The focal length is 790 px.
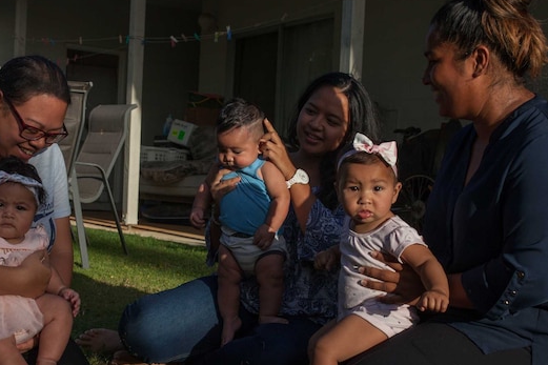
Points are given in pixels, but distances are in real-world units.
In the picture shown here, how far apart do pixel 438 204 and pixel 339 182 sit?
33 centimetres

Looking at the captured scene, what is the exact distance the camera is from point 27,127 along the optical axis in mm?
2335

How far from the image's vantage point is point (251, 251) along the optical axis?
116 inches

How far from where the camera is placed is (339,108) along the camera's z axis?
2839 mm

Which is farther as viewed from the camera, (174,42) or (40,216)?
(174,42)

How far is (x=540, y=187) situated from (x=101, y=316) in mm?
2451

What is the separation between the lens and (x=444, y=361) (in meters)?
2.16

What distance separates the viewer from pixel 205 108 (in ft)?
36.6

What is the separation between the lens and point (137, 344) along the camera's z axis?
2.90 metres

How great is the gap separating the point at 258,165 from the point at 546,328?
1224mm

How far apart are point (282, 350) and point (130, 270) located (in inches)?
106

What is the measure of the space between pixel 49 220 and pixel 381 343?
1.15m

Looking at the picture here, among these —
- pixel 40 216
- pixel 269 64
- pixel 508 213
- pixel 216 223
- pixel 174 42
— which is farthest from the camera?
pixel 269 64

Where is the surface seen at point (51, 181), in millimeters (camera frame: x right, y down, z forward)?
(-761, -4, 2675)

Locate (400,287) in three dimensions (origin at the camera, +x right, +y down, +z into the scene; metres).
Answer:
(0.37, 0.31, 2.33)

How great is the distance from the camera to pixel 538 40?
7.51 ft

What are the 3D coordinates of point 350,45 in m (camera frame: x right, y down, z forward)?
(0.55, -0.98, 5.83)

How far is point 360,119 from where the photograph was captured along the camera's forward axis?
285cm

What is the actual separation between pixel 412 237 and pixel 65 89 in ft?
3.75

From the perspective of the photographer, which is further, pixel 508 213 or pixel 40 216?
pixel 40 216

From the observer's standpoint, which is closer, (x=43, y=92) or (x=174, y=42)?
(x=43, y=92)

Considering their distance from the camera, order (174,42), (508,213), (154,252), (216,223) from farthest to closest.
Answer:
(174,42)
(154,252)
(216,223)
(508,213)

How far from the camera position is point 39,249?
7.85 ft
